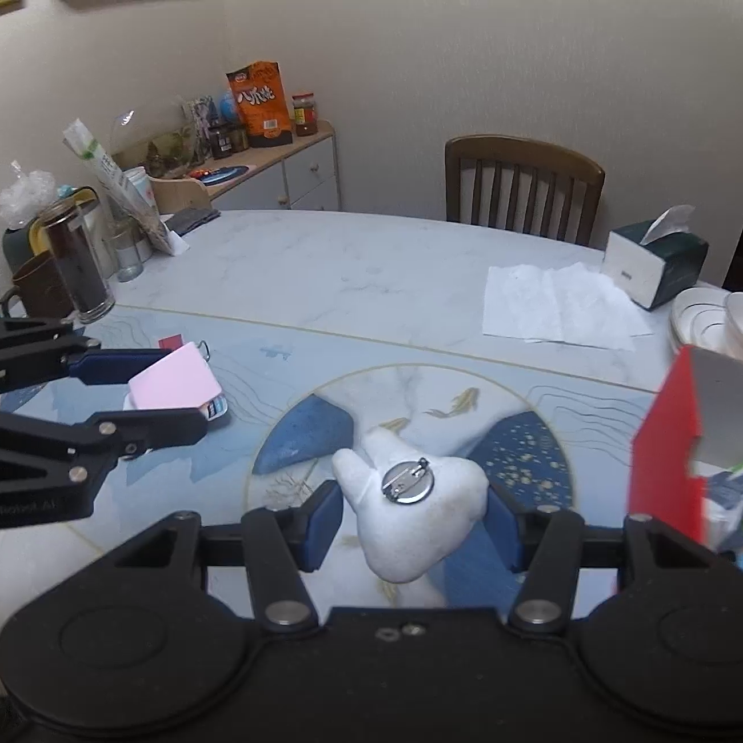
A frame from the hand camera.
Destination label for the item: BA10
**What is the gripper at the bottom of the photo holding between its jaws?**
It is holding a white plush item with a round metal pin on it.

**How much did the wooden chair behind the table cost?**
I can't tell the chair's price from the photo.

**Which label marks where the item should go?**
The item should go to the place labelled BA10.

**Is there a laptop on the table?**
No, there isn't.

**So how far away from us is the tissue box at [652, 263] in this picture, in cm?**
42.6

